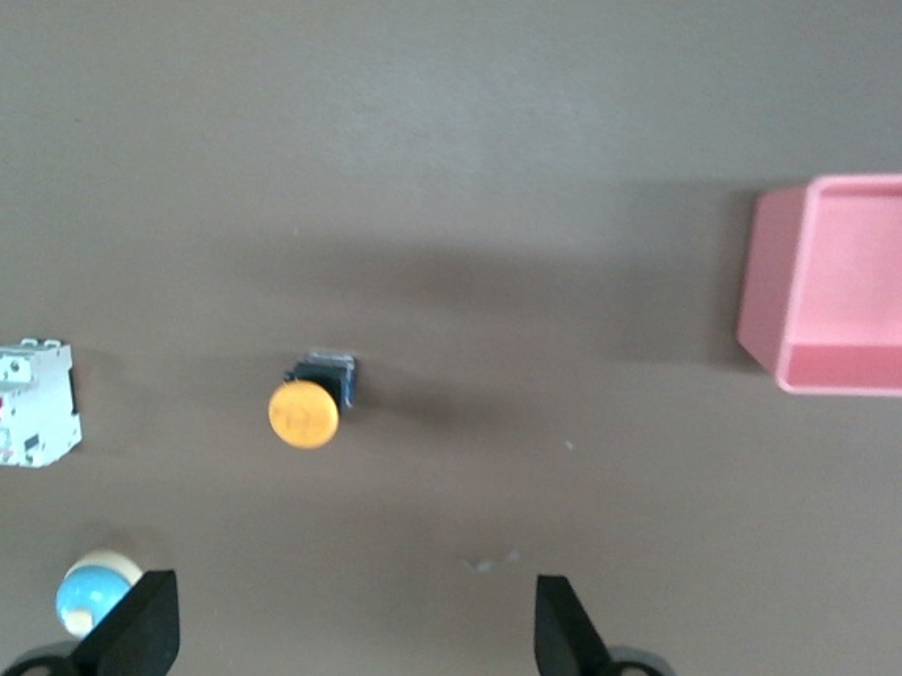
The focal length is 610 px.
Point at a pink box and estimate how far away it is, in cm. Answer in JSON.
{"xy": [832, 286], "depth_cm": 36.5}
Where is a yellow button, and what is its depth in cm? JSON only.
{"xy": [305, 411], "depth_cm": 34.0}
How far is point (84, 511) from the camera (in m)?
0.466
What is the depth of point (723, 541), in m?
0.422
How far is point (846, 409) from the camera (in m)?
0.388
